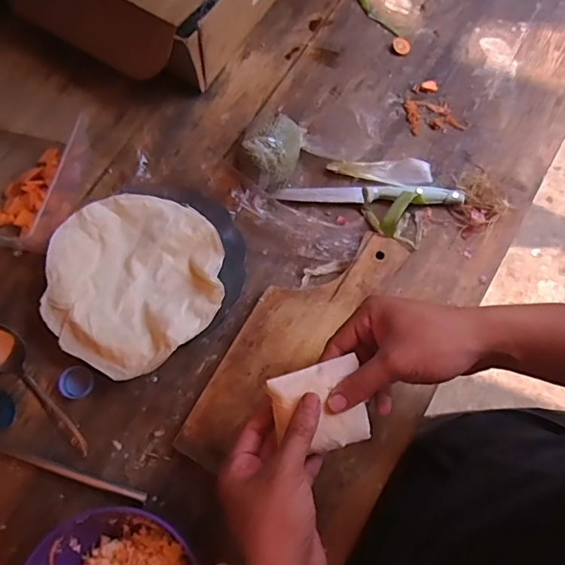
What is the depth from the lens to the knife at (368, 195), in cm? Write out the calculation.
Opposite edges: (273, 193), (465, 196)
Physical span across the view ~ 21.9 cm
Span in the image = sqrt((465 - 273)**2 + (196 - 193)**2) = 192 px
Focal length ~ 510 px
Depth = focal length * physical span / span in the image = 510 * 21.9 / 192 = 58.2 cm
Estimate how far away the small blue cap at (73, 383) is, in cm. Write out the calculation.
Opposite edges: (57, 382), (94, 382)
Physical span across the view ~ 3.8 cm
Span in the image = 94 - 57 = 37 px
Depth = focal length * physical span / span in the image = 510 * 3.8 / 37 = 52.4 cm
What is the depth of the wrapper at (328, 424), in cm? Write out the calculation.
Opposite edges: (275, 430), (365, 403)
Physical span across the view ~ 7.6 cm
Span in the image = sqrt((365 - 275)**2 + (430 - 403)**2) = 94 px
Depth = focal length * physical span / span in the image = 510 * 7.6 / 94 = 41.2 cm
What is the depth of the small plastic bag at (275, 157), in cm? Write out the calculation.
Opposite edges: (293, 121), (250, 179)
Physical span across the view ~ 8.1 cm
Span in the image = sqrt((293 - 250)**2 + (179 - 121)**2) = 72 px
Depth = focal length * physical span / span in the image = 510 * 8.1 / 72 = 57.4 cm
